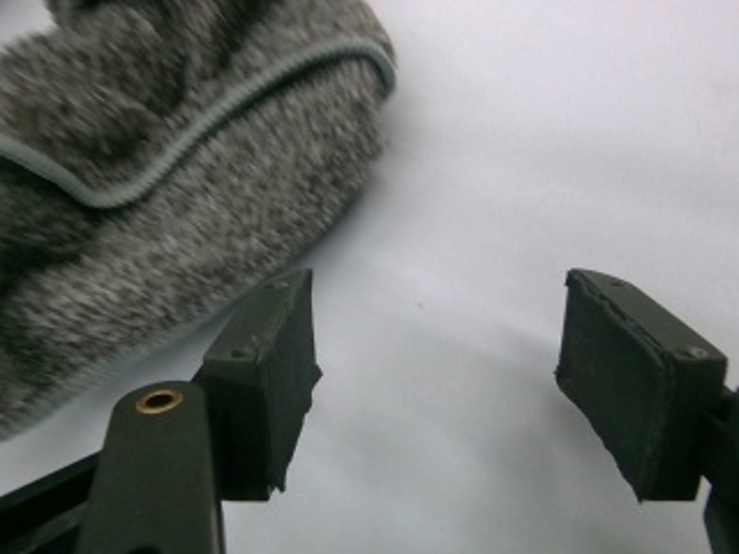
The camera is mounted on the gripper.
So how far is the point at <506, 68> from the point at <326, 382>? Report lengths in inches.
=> 4.7
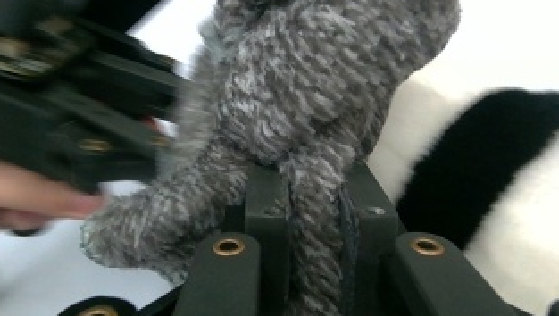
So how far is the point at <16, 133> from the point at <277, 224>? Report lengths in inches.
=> 4.3
